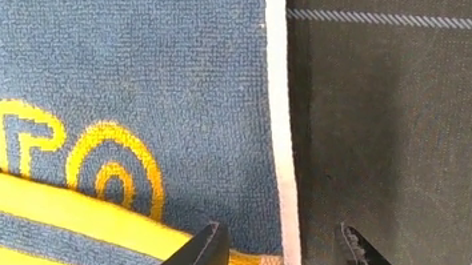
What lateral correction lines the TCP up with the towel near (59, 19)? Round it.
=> left: 7 centimeters
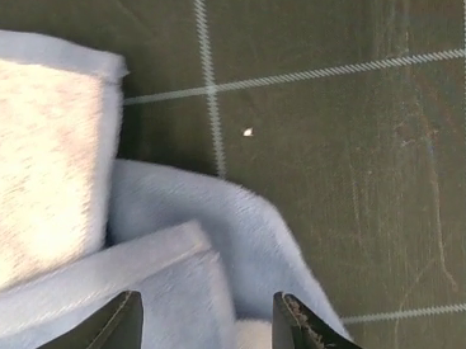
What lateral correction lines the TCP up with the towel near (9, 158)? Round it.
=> left: 7 centimeters
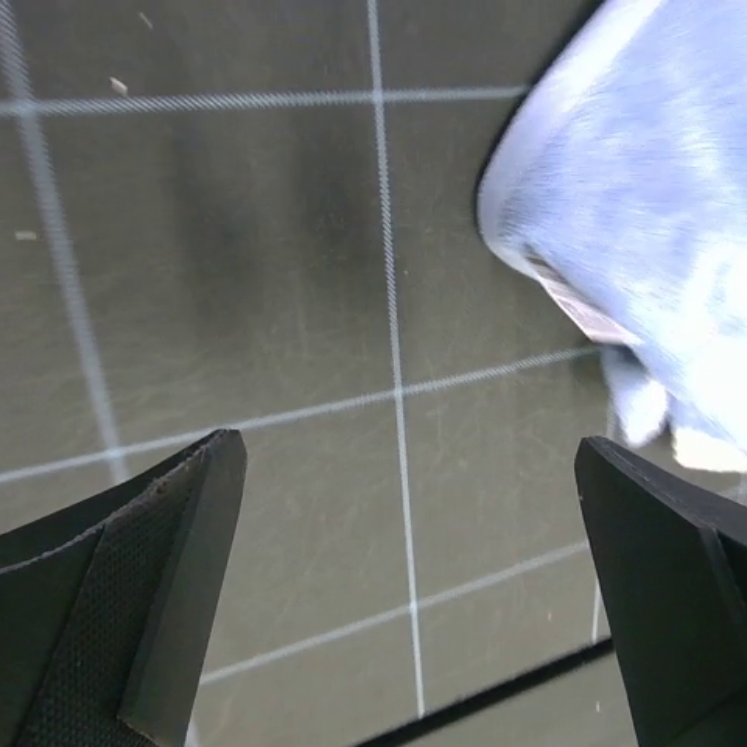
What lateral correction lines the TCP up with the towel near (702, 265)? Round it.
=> right: 11 centimeters
